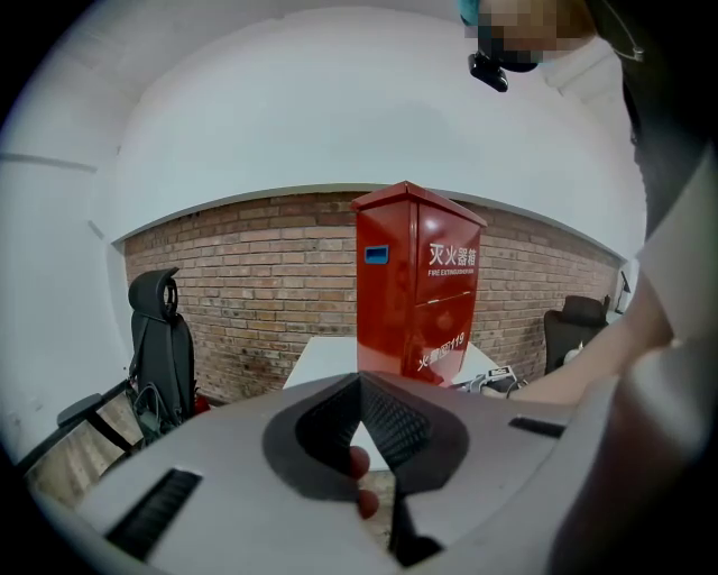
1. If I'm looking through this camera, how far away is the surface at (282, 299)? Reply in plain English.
About 819 millimetres from the camera.
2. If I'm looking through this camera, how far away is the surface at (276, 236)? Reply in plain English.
About 761 millimetres from the camera.
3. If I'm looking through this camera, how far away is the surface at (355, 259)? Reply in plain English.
About 776 millimetres from the camera.
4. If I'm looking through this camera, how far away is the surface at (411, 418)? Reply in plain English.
About 64 millimetres from the camera.
